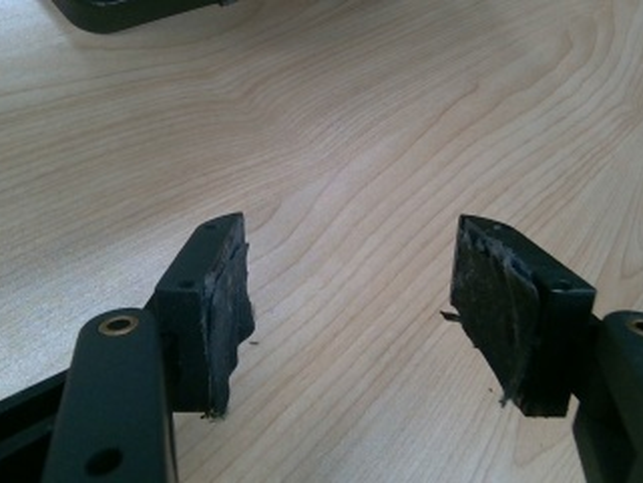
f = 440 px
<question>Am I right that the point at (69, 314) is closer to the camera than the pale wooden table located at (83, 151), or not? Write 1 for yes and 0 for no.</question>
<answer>1</answer>
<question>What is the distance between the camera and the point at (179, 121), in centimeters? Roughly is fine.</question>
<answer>16 cm</answer>
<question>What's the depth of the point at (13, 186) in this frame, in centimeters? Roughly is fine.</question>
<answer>13 cm</answer>
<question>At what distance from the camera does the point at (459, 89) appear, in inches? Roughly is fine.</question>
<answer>10 in</answer>
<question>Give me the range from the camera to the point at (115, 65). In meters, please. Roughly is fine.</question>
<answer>0.16 m</answer>
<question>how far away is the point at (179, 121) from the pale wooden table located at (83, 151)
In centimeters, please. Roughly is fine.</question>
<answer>4 cm</answer>
